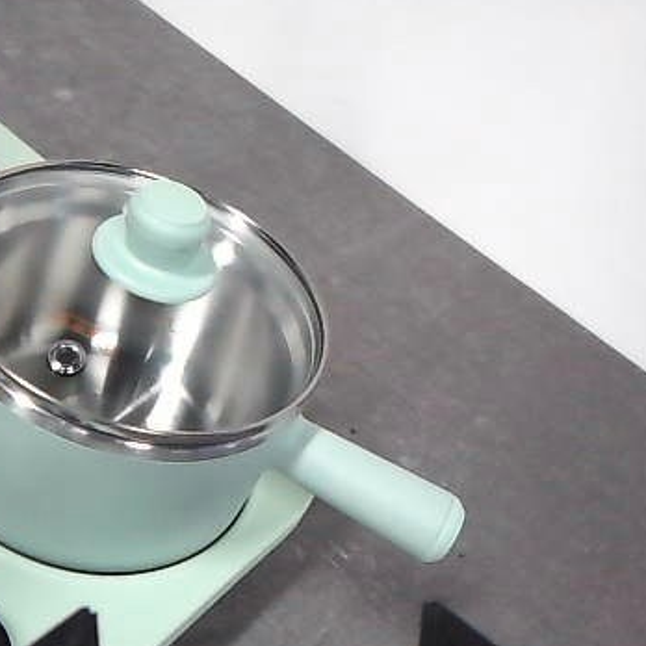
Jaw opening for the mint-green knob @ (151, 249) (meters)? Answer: About 0.043 meters
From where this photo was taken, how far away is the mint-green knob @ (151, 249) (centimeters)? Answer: About 30.8 centimeters
